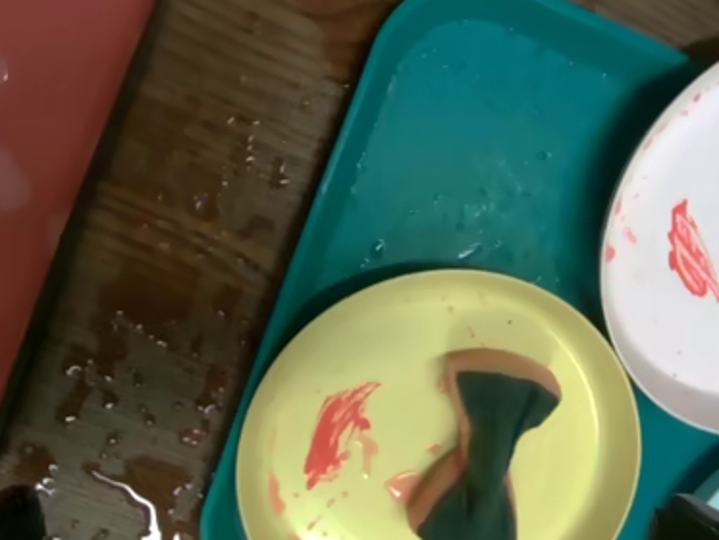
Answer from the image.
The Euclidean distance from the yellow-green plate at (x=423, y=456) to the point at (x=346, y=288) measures 0.089 m.
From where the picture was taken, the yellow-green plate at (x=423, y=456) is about 0.296 m away.
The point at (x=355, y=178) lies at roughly 0.276 m from the camera.
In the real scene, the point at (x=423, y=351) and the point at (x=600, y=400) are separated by 0.088 m, point to point.
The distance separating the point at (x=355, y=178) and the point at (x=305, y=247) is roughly 0.038 m.
